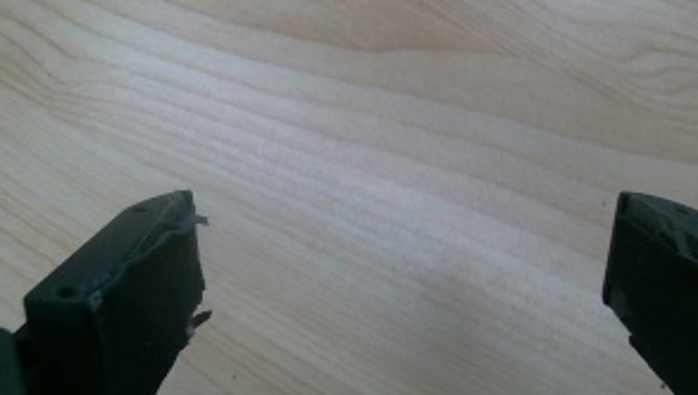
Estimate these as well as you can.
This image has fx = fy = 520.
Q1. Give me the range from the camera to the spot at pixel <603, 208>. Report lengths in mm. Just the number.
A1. 151

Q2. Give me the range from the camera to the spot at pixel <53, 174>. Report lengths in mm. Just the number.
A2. 149

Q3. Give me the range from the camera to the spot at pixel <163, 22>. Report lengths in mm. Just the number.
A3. 163

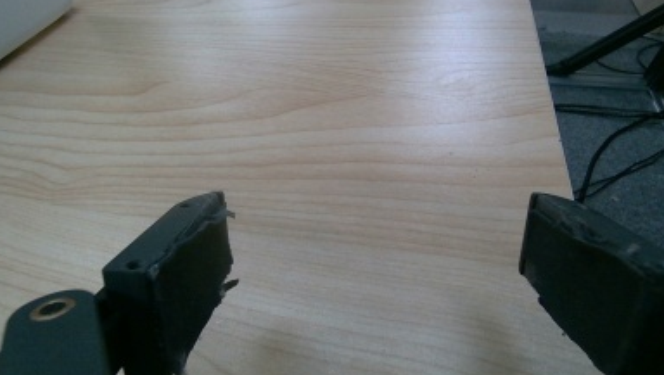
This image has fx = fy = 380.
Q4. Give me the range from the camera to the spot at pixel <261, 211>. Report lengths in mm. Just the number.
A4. 145

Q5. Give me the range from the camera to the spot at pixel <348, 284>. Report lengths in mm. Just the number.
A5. 122

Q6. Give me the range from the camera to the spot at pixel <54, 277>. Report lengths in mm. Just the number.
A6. 134

